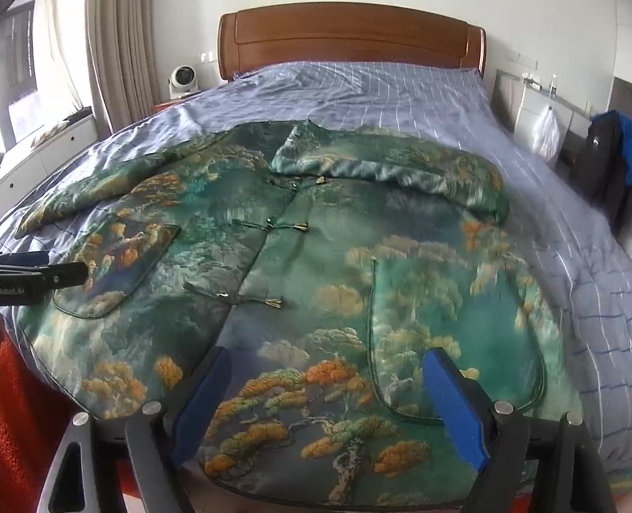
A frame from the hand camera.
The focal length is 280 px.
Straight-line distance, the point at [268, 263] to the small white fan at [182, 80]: 2.2 m.
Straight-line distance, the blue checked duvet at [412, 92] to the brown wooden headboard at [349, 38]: 0.6 m.
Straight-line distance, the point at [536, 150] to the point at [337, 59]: 1.4 m.
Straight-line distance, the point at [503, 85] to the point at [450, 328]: 2.0 m.
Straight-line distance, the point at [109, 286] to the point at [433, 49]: 2.0 m.
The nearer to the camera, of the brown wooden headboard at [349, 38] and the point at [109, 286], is the point at [109, 286].
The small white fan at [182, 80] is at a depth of 1.7 m.
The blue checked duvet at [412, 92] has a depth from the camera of 1.2 m.
